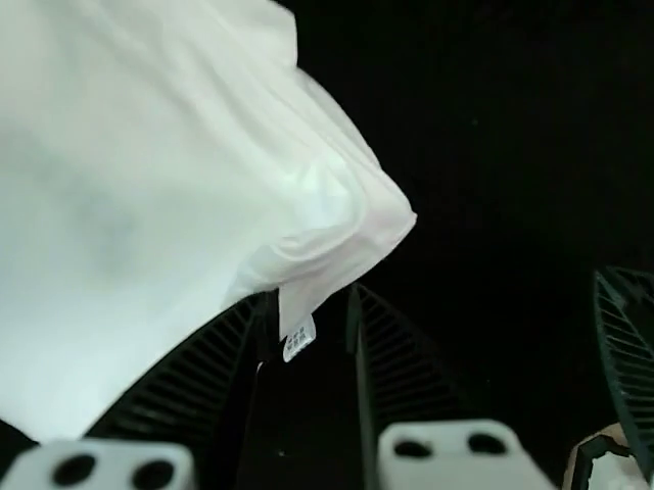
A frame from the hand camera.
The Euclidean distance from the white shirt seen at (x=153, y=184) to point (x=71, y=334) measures 6.8 centimetres.
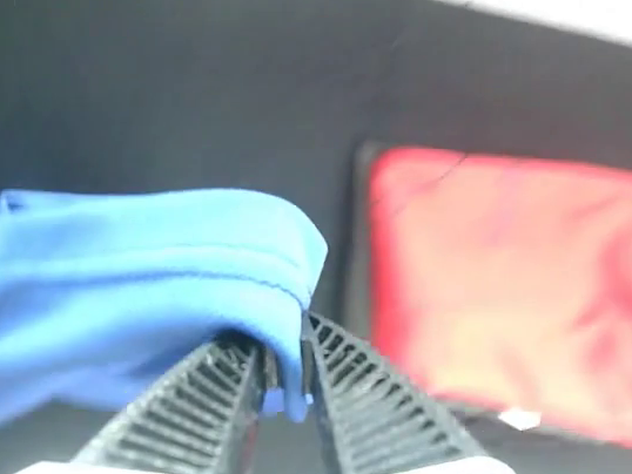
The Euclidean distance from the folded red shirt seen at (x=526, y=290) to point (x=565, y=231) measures 4.5 centimetres.
